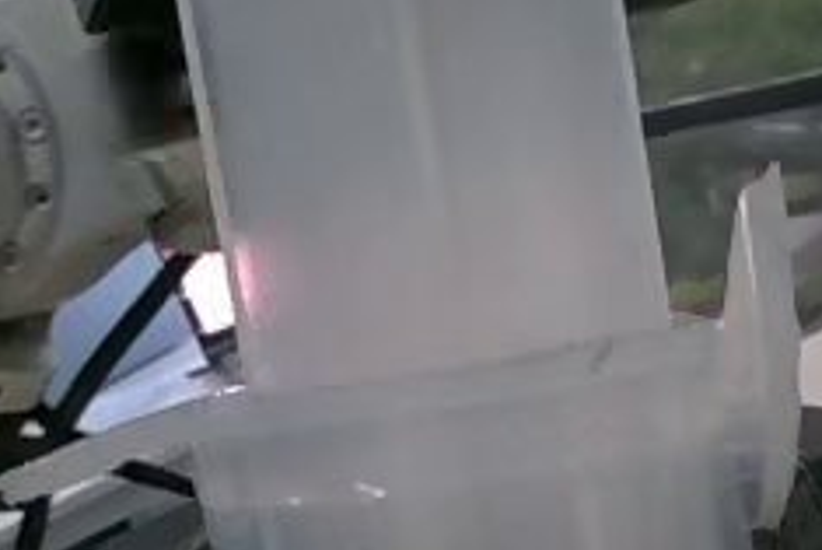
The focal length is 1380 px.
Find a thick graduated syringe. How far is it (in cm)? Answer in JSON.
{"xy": [477, 530], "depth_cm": 7.6}
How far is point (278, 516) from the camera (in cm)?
7.9
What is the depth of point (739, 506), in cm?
8.1
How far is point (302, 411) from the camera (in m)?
0.08
